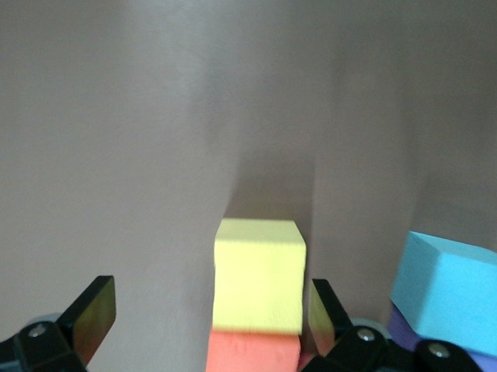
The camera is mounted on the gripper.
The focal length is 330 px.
Looking at this wrist-camera photo, should the end effector go up or down to be pointed right at the pink-crimson block at (234, 351)? Answer: Judging by the wrist camera, the tool tip reaches alignment with the pink-crimson block at (234, 351) by moving down.
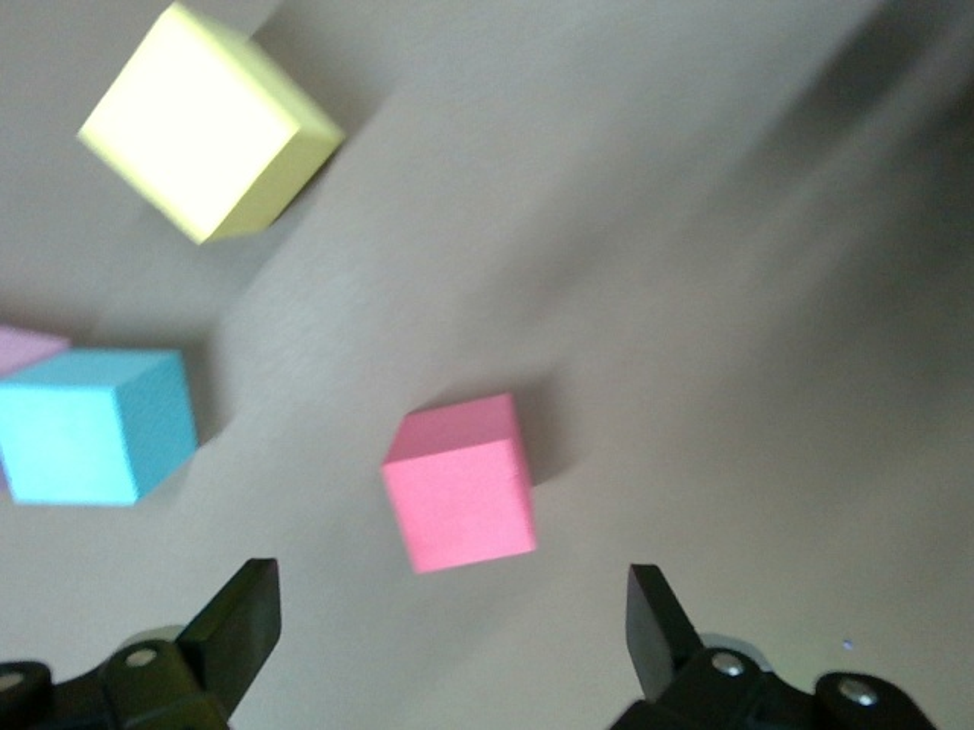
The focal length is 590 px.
Looking at this wrist-camera photo, should the end effector go up or down to be pointed right at the yellow block at (201, 122)? Answer: Judging by the wrist camera, the tool tip reaches alignment with the yellow block at (201, 122) by moving up.
